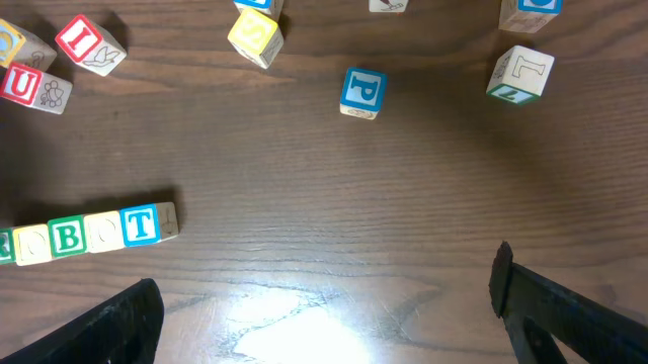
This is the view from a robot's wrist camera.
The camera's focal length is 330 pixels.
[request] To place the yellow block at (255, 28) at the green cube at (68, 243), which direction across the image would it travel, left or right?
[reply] left
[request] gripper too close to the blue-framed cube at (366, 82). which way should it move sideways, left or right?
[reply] left
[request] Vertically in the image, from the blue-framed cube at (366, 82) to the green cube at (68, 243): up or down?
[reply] down
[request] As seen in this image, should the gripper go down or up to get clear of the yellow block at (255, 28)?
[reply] down
